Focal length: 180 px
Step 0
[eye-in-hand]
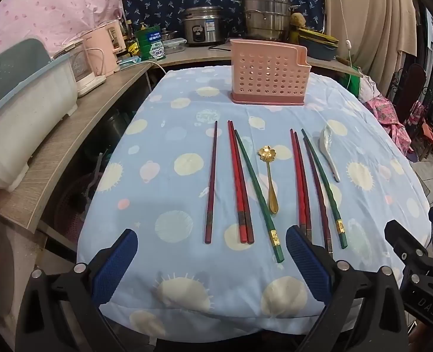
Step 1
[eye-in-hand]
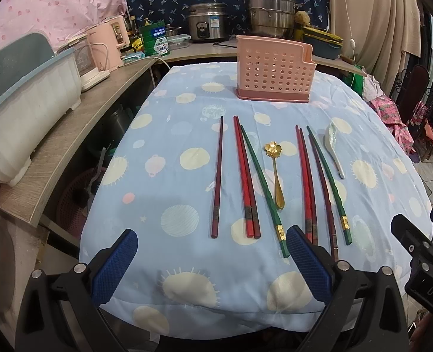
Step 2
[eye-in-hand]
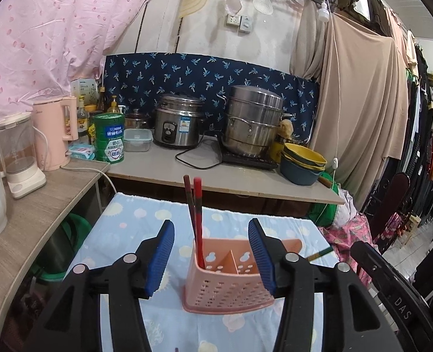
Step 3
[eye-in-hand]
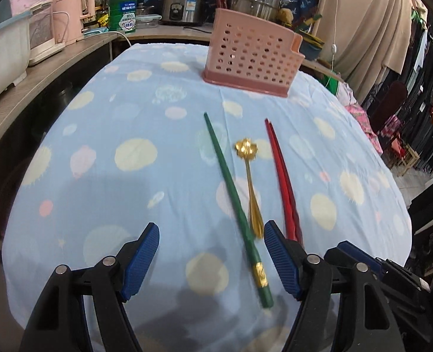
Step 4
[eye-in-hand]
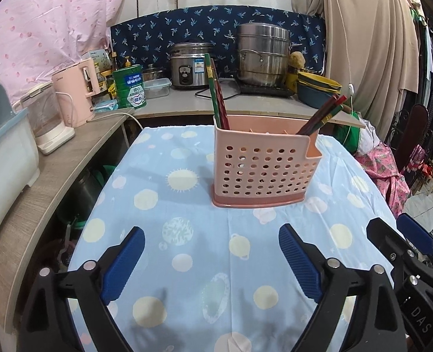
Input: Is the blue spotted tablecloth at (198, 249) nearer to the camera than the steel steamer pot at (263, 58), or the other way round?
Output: The blue spotted tablecloth.
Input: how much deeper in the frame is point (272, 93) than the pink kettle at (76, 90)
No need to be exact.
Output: 33 cm.
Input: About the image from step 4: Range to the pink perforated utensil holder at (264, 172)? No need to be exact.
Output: 27 cm.
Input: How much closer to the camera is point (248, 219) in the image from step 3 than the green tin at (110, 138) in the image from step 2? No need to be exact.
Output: 42 cm.
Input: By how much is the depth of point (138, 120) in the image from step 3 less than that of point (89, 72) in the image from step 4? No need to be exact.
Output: 25 cm.
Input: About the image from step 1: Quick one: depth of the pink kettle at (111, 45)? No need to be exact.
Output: 52 cm.
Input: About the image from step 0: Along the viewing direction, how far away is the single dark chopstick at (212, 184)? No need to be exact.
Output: 25 cm.
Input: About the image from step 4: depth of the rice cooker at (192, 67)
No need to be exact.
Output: 78 cm.
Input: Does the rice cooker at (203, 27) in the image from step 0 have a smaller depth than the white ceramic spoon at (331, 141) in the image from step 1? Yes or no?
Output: No.
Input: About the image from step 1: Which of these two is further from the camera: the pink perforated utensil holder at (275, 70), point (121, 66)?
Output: Point (121, 66).
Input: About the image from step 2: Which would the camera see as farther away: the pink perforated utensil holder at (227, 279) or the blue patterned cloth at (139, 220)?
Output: The blue patterned cloth.
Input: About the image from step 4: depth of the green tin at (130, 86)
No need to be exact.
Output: 60 cm.
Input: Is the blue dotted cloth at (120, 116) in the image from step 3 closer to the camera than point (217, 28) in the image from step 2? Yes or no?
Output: Yes.
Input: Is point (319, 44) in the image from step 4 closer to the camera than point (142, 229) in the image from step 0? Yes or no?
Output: No.
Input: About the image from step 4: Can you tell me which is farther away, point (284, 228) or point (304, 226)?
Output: Point (304, 226).
